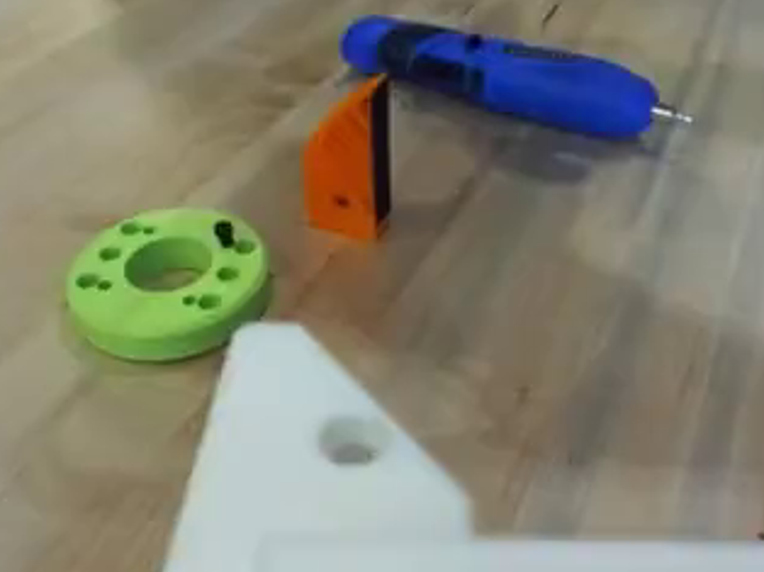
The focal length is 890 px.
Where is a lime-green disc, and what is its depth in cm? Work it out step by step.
Pixel: (169, 276)
Opposite edges: (66, 286), (268, 286)
Size in the image = 268 - 66 = 202 px
Actual size ≈ 8.8 cm
Distance = focal length × actual size / size in the image = 890 × 8.8 / 202 = 38.8 cm
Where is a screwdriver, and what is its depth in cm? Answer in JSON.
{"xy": [575, 93], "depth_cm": 51.8}
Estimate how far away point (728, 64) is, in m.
0.630
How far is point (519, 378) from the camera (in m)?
0.384
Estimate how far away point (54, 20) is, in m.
0.640
